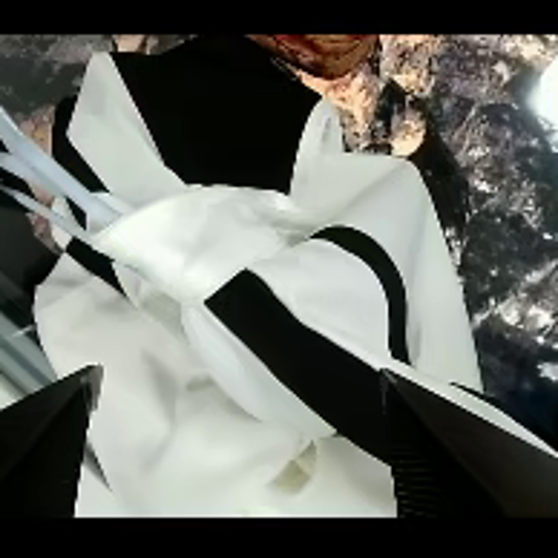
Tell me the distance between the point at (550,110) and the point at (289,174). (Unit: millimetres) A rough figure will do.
193 mm

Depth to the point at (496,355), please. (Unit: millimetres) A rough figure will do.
495 mm

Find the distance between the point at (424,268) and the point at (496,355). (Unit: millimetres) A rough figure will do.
91 mm

